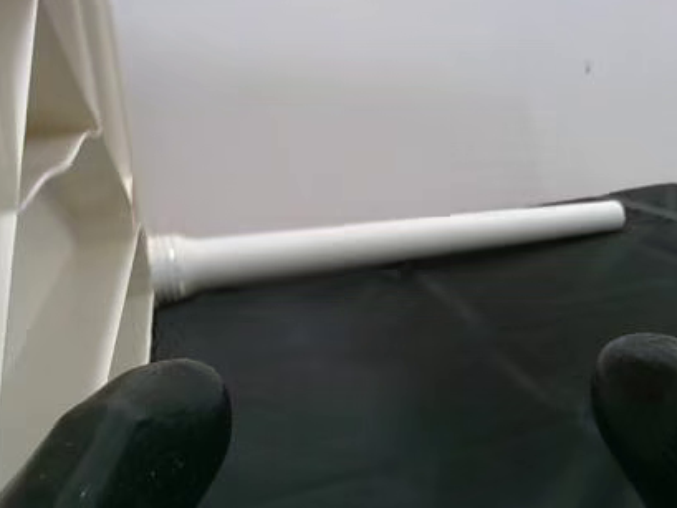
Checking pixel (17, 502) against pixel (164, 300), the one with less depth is pixel (17, 502).
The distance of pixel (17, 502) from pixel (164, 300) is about 16.8 inches.
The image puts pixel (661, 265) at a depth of 19.9 inches.
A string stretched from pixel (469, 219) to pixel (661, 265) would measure 6.0 inches.
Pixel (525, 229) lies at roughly 22.2 inches from the camera.
